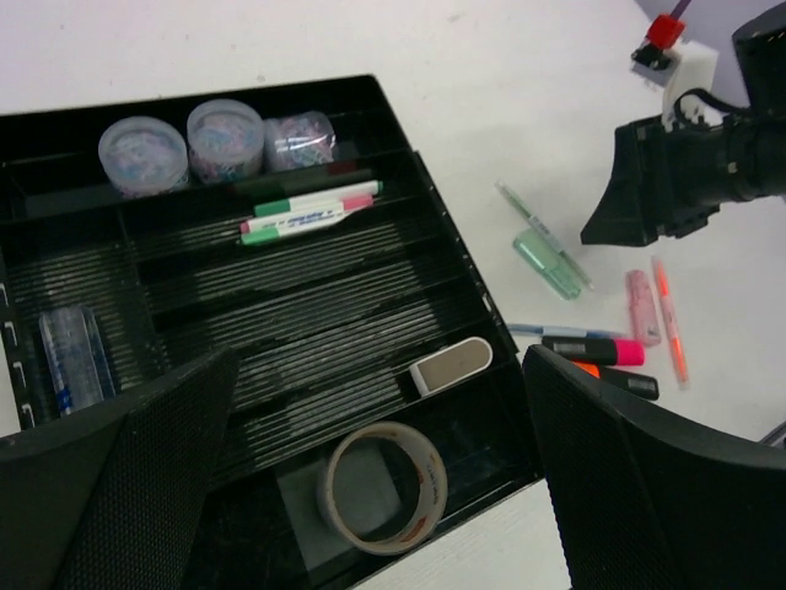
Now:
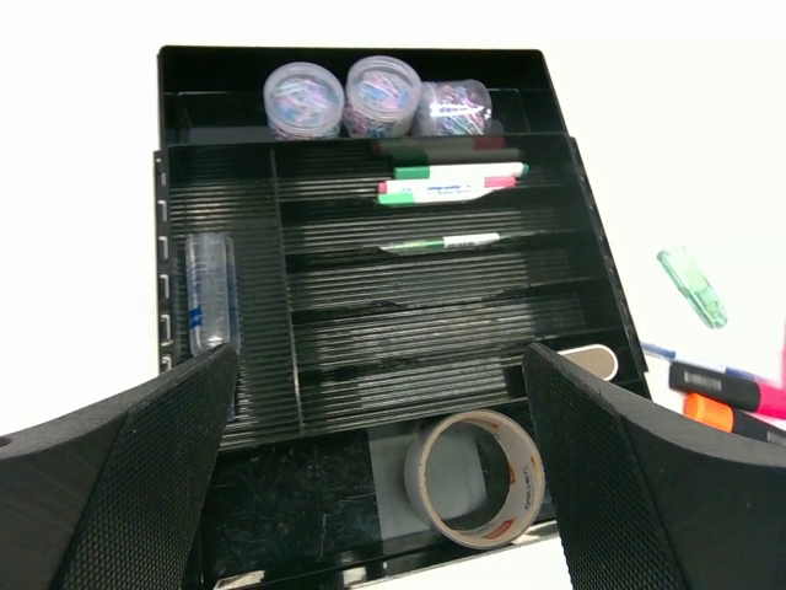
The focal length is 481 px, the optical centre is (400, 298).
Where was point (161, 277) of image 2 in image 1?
[14, 366]
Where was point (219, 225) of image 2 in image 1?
[74, 297]
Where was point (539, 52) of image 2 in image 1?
[371, 75]
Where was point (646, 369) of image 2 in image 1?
[516, 350]
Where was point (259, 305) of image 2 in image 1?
[136, 370]
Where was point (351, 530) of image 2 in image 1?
[275, 571]
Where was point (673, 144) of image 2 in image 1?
[509, 142]
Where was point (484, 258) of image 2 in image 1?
[357, 277]
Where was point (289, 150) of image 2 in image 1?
[139, 207]
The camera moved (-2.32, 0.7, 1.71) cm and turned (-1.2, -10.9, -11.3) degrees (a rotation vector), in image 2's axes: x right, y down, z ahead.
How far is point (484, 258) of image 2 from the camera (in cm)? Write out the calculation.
In image 1: (357, 277)
Lens distortion: small
Without the rotation = (357, 277) rotated by (1.2, 10.9, 11.3) degrees = (454, 268)
Parallax in x = 454 - 484 = -30 px
Pixels from centre = 454 - 400 = 54 px
Depth = (focal length * move right - pixels from centre * move ahead) / parallax = (481 * (-2.32) - 54 * 1.71) / (-30) = (-1115.92 - 92.34) / (-30) = -1208.26 / (-30) = 40.3 cm
